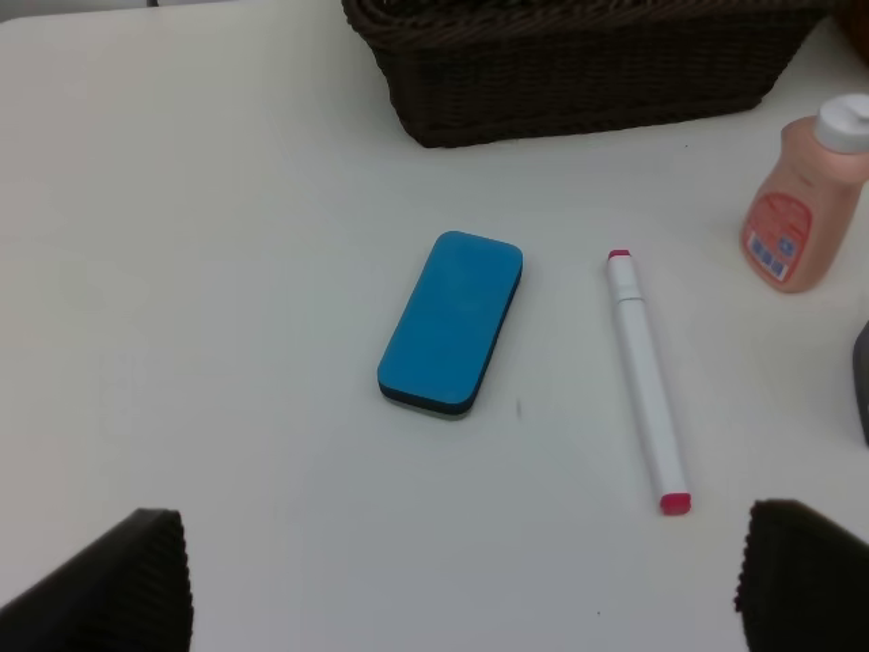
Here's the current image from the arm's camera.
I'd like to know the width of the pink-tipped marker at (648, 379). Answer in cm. 1.6 cm
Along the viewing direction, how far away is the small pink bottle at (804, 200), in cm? 39.1 cm
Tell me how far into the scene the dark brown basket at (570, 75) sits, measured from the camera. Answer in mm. 467 mm
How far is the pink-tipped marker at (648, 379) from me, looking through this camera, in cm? 40.4 cm
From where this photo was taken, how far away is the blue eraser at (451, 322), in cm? 41.5 cm
